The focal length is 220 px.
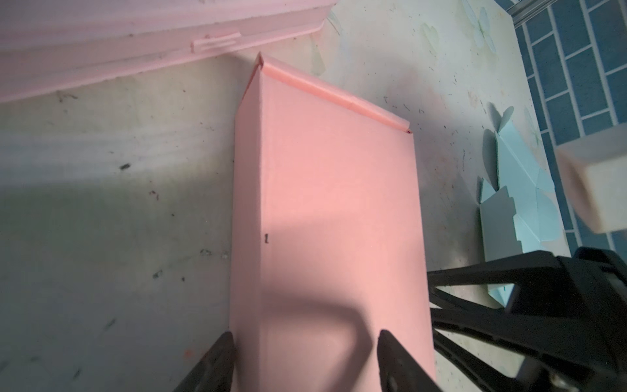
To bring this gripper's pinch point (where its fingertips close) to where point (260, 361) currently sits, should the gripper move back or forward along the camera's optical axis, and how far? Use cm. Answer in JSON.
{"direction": "back", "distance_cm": 1.7}

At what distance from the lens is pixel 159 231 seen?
4.00 inches

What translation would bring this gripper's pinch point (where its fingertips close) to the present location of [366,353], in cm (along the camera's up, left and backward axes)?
(-0.7, -2.8, -0.4)

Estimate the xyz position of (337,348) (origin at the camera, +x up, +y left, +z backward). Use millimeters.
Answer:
(-52, -14, -91)

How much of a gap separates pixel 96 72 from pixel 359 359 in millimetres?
157

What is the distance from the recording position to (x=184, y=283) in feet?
0.34

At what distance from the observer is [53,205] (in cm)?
8.6

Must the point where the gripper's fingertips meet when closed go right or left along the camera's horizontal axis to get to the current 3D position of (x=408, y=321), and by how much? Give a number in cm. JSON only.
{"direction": "right", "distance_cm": 5.4}

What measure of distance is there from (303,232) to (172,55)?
102mm

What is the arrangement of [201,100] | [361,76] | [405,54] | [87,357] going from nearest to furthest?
[87,357]
[201,100]
[361,76]
[405,54]

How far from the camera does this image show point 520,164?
1.211 ft

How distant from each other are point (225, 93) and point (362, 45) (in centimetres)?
14.5

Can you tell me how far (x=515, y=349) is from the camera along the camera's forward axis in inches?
4.26

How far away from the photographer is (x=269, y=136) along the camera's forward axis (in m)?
0.09

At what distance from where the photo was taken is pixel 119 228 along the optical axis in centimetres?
9.5

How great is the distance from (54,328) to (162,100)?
9.9 centimetres

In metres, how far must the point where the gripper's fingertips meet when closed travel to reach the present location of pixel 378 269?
0.05

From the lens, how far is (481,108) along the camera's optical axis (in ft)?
1.05

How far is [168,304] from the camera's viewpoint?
0.10 meters

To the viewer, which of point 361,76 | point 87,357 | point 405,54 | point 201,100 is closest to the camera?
point 87,357

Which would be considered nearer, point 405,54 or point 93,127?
point 93,127

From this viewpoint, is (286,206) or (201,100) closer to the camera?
(286,206)

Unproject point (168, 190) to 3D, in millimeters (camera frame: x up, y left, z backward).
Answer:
(11, 66, -106)

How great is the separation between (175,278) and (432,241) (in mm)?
212

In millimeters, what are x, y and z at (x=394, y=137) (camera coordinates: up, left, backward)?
(43, -54, -133)

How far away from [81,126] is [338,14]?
0.656 ft
